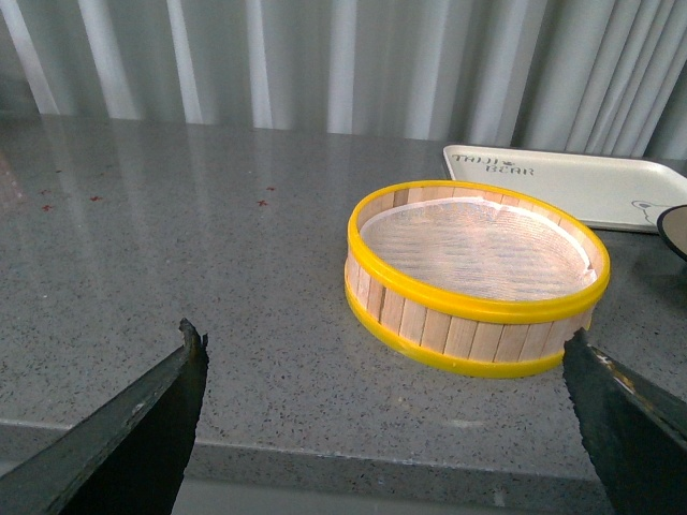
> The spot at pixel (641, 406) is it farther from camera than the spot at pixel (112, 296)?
Nope
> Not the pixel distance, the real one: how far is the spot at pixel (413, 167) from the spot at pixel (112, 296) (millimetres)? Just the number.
485
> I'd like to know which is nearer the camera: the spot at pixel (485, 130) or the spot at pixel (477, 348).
spot at pixel (477, 348)
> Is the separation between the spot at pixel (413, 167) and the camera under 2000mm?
Yep
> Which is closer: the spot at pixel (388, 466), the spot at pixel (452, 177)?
spot at pixel (388, 466)
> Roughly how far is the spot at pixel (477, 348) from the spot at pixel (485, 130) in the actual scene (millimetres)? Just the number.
608
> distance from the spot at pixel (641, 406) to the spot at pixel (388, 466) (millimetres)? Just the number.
206
